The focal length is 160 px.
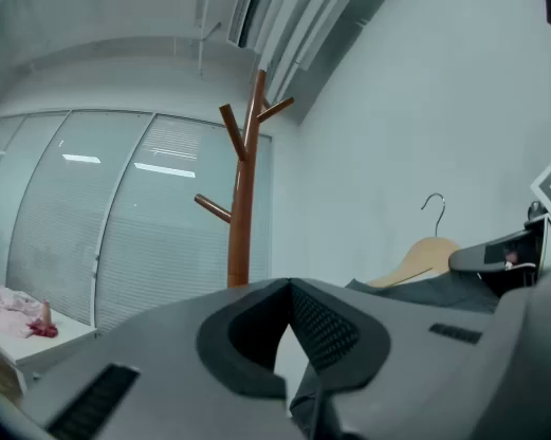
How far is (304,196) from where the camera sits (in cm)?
120.2

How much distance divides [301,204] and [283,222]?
0.214 m

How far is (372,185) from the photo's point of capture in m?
0.629

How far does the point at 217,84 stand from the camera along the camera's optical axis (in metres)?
1.251

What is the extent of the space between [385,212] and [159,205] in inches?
46.58

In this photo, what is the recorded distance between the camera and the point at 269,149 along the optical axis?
1242mm

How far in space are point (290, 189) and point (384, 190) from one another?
70.7 centimetres

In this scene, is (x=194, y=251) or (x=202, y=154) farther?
(x=202, y=154)

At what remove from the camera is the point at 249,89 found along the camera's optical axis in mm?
1370

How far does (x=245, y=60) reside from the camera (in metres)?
1.305

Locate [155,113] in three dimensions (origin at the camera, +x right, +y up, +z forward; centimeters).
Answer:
(-99.2, 82.8, 95.8)

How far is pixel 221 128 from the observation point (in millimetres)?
1145

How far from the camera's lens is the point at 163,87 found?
3.395 ft

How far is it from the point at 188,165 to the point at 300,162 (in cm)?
88.3

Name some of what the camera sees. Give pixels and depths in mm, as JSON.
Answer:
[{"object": "rack", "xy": [243, 197], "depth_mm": 244}]

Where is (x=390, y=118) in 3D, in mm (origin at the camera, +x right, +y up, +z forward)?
(507, 434, 514)

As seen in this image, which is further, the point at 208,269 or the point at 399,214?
the point at 208,269

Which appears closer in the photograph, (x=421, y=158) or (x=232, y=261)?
(x=232, y=261)
